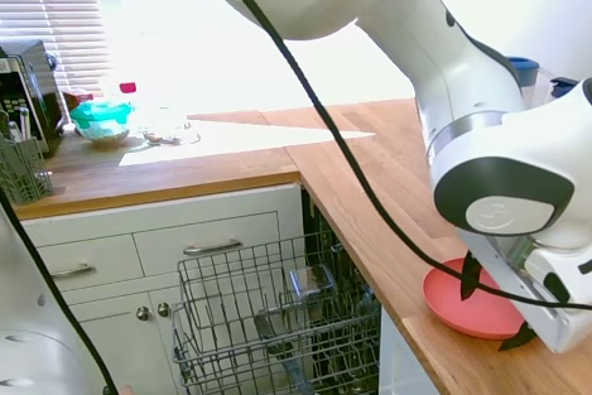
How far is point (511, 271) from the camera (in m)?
0.54
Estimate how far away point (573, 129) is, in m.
0.37
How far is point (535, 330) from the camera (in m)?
0.55
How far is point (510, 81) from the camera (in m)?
0.43
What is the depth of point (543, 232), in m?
0.45
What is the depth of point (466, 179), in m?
0.38
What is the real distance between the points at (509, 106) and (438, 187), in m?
0.09
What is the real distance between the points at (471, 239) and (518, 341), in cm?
13.4
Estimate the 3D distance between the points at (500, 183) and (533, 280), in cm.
18.1
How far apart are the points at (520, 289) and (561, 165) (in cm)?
18.9
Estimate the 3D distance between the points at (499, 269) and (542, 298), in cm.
6.3
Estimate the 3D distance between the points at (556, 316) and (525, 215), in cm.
15.7
